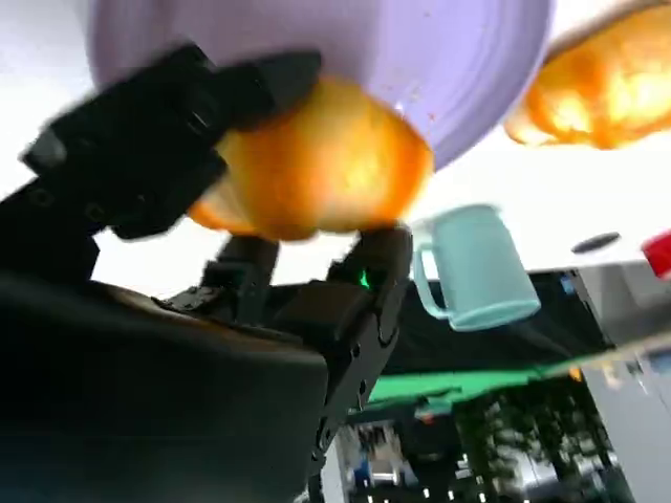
### How far away from the viewer does the point at column 419, row 122 sit?
9.7 inches.

### How far is the plate at column 451, row 63 from where the picture was taken?
8.2 inches.

### Estimate, in the real 3D scene, the distance from the point at column 546, row 445 to the plate at column 451, row 63.
166.2 inches.

